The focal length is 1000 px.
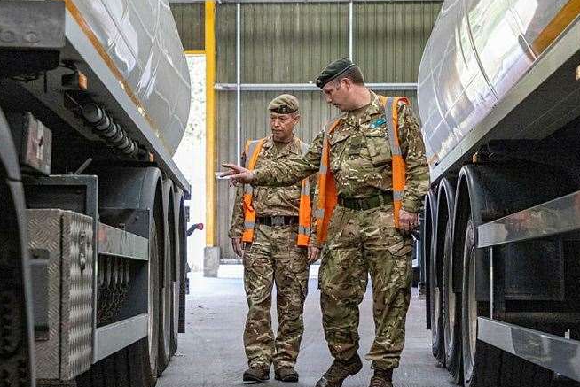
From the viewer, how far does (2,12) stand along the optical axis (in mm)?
2718

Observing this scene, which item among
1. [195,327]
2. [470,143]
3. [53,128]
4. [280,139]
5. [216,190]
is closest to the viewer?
[53,128]

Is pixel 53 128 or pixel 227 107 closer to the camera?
pixel 53 128

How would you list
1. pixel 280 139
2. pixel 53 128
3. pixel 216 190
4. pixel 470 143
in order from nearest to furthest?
1. pixel 53 128
2. pixel 470 143
3. pixel 280 139
4. pixel 216 190

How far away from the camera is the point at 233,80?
75.5 feet

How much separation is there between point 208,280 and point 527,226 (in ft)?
56.4

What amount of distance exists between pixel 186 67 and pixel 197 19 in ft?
53.0

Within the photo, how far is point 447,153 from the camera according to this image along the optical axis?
6.73 m

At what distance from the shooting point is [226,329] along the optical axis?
1031 centimetres

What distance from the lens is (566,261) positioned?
4.88 metres

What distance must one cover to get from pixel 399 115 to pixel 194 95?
19630mm

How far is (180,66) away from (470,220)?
2.47 metres

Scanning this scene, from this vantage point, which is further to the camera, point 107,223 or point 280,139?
point 280,139

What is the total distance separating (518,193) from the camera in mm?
5073

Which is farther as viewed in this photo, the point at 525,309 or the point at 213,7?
the point at 213,7

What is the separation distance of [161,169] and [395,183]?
4.70ft

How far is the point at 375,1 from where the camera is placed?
22.9m

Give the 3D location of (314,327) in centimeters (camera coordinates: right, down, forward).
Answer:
(25, 139, 1031)

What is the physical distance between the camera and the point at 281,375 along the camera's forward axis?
6547 mm

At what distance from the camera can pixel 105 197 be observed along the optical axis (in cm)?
523

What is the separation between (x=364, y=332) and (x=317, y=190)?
4154 mm

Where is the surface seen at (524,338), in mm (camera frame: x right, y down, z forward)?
(940, 583, 3970)

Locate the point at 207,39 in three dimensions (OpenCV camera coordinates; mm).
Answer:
(-1850, -3485, 22672)
